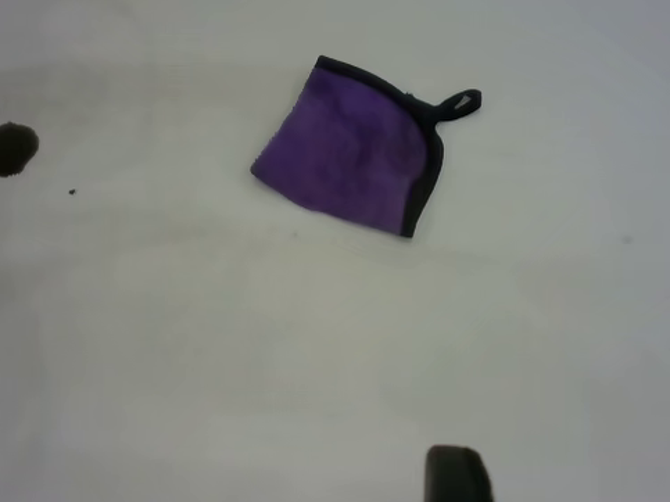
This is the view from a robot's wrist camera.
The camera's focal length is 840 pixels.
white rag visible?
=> No
Find a rag. Give the pixel, then the depth in mm.
=> (x=343, y=162), 584 mm
